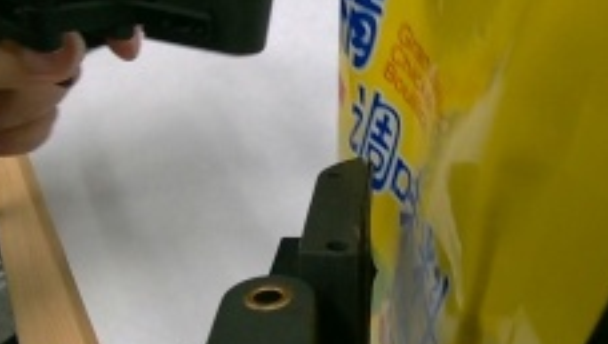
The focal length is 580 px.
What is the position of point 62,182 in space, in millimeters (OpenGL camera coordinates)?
(-128, -6, -328)

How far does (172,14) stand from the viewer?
0.612 feet

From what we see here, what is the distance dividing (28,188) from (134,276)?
109 mm

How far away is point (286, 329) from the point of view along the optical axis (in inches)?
2.68

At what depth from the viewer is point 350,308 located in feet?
0.258

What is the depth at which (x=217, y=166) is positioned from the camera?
30.9cm

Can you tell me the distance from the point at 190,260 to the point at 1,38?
0.119m

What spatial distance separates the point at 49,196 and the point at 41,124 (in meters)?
0.087

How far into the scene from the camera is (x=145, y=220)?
29.1 cm

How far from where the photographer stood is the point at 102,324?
248mm

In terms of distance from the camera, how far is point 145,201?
301 millimetres

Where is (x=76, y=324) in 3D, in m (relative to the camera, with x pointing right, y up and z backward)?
(-0.094, -0.064, -0.253)

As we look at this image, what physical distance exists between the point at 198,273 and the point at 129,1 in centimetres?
12.0

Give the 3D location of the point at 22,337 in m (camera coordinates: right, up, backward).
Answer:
(-0.117, -0.070, -0.257)

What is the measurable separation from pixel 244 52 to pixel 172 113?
0.557 ft

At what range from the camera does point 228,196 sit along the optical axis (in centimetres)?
29.0

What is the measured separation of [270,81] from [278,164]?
0.261 ft

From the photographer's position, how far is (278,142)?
313 mm
